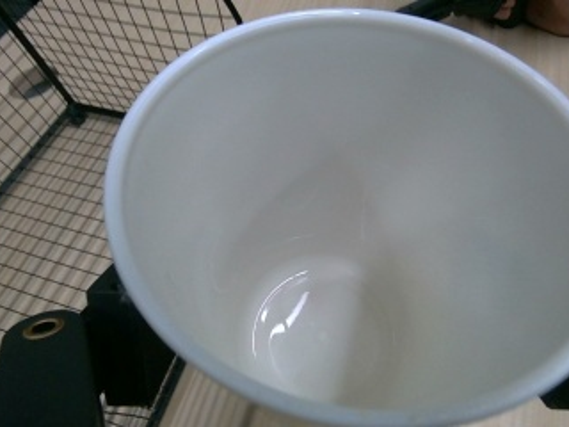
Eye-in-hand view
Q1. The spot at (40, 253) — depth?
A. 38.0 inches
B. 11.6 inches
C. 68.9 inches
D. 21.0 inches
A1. B. 11.6 inches

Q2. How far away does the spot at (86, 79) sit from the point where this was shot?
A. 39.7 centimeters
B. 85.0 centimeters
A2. A. 39.7 centimeters

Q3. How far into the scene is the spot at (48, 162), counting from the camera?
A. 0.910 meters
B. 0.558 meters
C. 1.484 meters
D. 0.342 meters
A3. D. 0.342 meters

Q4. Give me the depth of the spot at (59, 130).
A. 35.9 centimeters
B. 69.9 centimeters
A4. A. 35.9 centimeters

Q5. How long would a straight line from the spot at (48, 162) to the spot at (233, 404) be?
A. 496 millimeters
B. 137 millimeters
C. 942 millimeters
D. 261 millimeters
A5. D. 261 millimeters

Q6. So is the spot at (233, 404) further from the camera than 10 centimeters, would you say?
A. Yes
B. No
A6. A. Yes

